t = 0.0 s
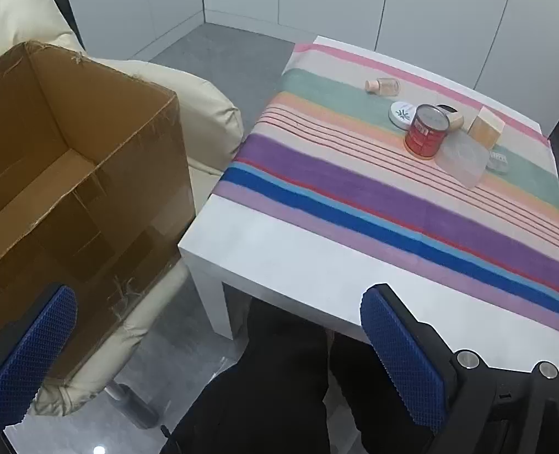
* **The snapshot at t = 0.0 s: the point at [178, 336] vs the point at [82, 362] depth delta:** 42.5 cm
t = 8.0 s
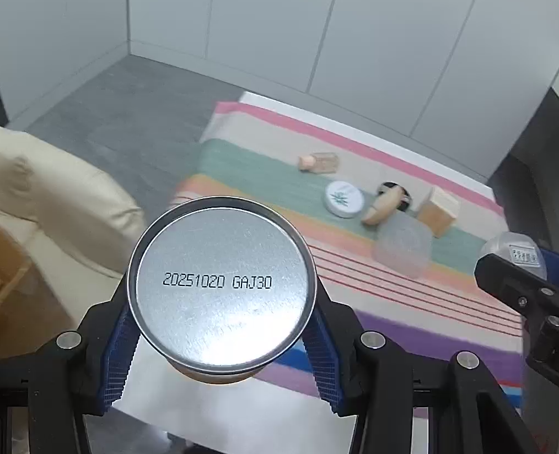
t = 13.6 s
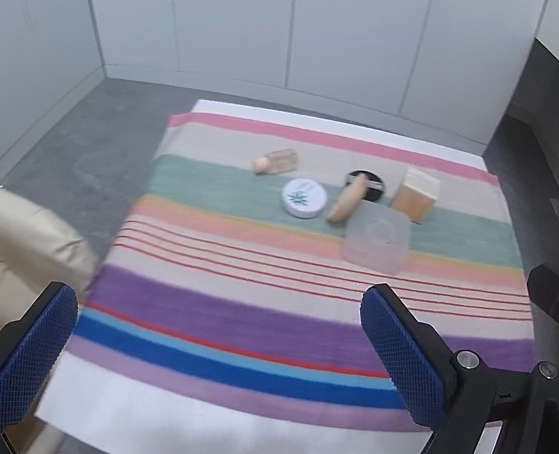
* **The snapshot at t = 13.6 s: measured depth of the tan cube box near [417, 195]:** 40.2 cm
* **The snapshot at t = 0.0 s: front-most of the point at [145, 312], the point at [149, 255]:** the point at [149, 255]
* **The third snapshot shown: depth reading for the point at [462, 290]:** 37.9 cm
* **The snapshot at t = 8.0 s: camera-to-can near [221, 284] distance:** 9.1 cm
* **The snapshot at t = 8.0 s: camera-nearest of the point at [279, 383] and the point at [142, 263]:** the point at [142, 263]
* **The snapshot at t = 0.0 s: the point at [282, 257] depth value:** 37.1 cm
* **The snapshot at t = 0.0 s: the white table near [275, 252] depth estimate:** 37.3 cm
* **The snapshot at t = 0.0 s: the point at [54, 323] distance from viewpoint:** 8.2 cm
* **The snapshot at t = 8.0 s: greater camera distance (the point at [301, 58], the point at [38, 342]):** the point at [301, 58]
